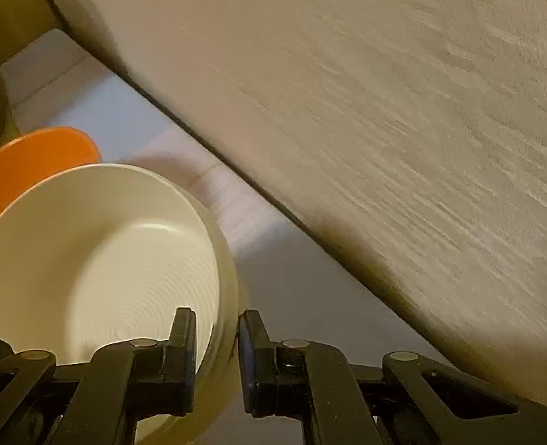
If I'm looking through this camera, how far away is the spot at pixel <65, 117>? The spot at pixel <65, 117> sits about 0.47 m away.
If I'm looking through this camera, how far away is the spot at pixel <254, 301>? The spot at pixel <254, 301> sits about 0.29 m away.
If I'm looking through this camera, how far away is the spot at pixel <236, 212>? The spot at pixel <236, 212> sits about 0.33 m away.
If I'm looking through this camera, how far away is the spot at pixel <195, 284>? The spot at pixel <195, 284> sits about 0.18 m away.
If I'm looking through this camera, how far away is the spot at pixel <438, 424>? The spot at pixel <438, 424> sits about 0.07 m away.
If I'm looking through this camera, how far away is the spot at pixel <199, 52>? The spot at pixel <199, 52> sits about 0.28 m away.
